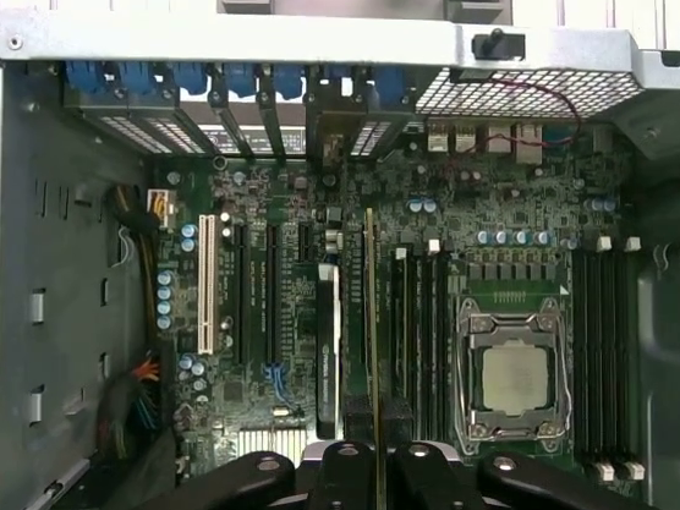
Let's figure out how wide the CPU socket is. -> Around 8 cm
